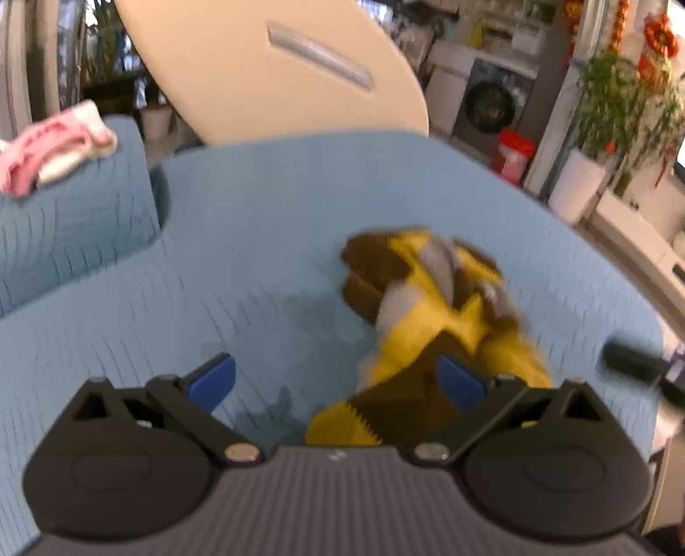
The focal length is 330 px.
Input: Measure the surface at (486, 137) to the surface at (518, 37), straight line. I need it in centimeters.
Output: 105cm
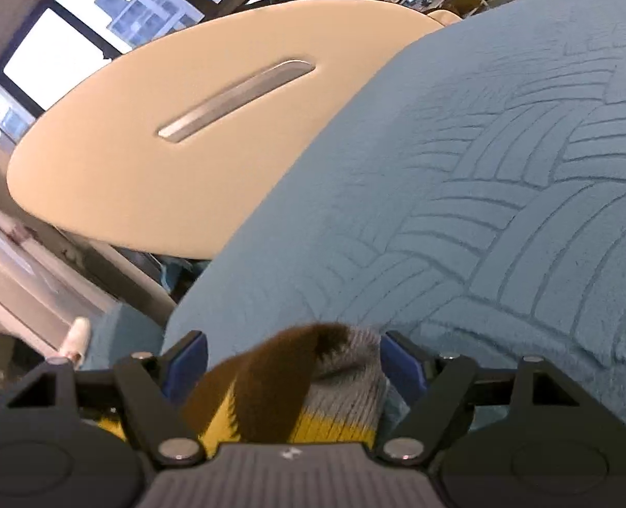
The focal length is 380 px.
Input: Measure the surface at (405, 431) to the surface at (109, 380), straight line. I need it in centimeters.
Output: 7cm
